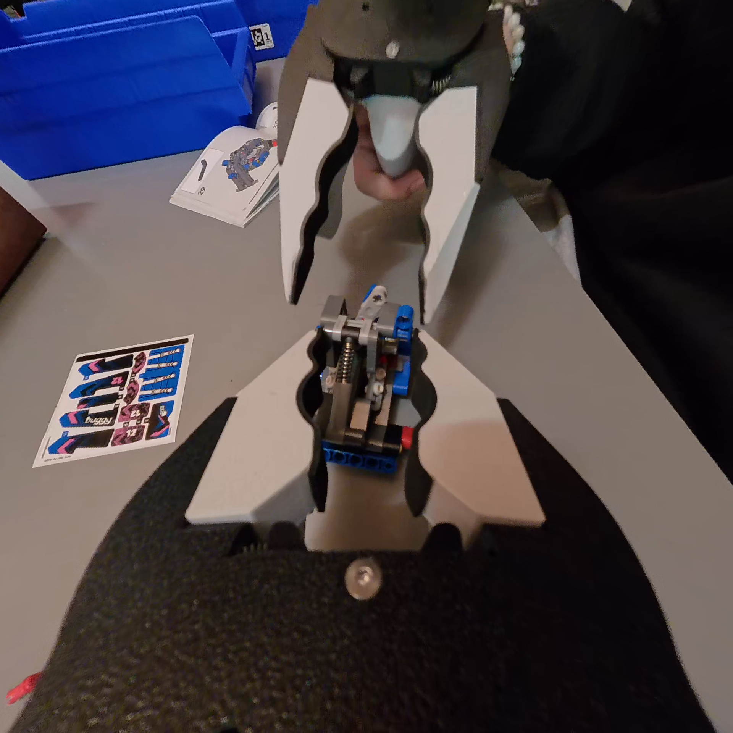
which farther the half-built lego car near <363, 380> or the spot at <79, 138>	The spot at <79, 138>
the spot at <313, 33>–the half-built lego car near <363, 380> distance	165 millimetres
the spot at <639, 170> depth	236 millimetres
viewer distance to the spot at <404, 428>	152 millimetres
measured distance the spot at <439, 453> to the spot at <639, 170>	303 millimetres
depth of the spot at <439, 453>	77 millimetres
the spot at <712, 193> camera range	176 millimetres
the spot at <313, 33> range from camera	144 millimetres
